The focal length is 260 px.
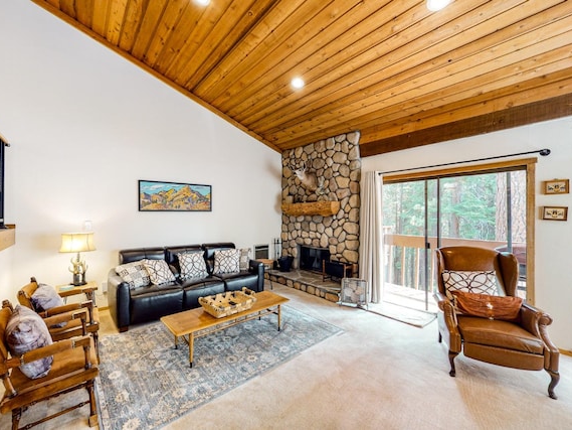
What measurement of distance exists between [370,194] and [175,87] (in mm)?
3948

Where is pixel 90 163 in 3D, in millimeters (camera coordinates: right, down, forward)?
(-2982, -781, 3800)

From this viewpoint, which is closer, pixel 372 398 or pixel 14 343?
pixel 14 343

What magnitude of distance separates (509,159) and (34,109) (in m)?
6.17

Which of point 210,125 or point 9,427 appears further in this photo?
point 210,125

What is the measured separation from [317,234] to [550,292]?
11.2ft

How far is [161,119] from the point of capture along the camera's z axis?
4435 mm

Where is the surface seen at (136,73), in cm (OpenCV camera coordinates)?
(-251, -236, 418)

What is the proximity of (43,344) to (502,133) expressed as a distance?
4.86 m

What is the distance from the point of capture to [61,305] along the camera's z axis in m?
2.40

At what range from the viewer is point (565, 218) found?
9.26ft

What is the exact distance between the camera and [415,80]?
318cm

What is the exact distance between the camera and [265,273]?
5.77 metres

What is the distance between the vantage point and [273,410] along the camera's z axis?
1.96 meters

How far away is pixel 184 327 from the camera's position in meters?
2.48

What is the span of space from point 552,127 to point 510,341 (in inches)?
92.2

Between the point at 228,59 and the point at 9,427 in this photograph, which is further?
the point at 228,59

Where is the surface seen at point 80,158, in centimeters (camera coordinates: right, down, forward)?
(-307, -84, 372)

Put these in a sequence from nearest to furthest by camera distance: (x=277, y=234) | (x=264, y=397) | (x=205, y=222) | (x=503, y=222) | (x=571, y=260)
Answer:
(x=264, y=397), (x=571, y=260), (x=503, y=222), (x=205, y=222), (x=277, y=234)

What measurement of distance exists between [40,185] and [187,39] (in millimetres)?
2847

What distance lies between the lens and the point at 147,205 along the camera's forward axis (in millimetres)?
4300

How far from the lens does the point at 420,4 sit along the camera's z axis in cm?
235

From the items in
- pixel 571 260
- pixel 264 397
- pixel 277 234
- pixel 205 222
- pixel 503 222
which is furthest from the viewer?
pixel 277 234
